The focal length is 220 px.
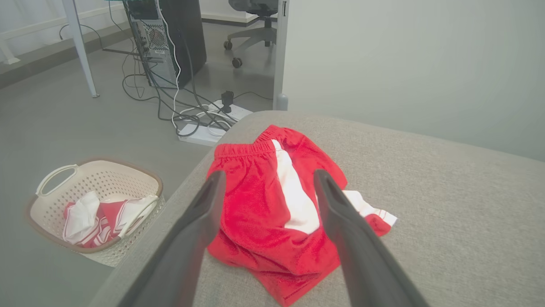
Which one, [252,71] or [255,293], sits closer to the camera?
[255,293]

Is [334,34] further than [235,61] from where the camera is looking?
No

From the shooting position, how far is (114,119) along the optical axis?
1060mm

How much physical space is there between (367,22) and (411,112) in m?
0.289

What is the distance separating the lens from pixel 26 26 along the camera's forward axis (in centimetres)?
95.6

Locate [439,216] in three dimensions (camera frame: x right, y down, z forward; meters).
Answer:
(0.186, 0.071, 0.250)

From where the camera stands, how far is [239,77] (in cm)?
143.3

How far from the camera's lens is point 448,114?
61.8 cm

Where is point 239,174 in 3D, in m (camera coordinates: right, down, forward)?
(-0.032, 0.021, 0.223)

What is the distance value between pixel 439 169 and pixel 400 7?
16.14 inches

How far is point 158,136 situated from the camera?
1012mm

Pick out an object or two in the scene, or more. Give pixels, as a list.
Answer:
- cream laundry basket (52,186)

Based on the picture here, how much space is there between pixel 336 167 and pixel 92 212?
0.652m

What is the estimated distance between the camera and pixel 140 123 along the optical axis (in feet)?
3.516

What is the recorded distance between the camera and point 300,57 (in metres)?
0.650

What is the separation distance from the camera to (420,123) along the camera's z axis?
661 millimetres

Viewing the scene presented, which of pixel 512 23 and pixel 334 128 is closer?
pixel 334 128

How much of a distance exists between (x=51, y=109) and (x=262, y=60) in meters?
1.259
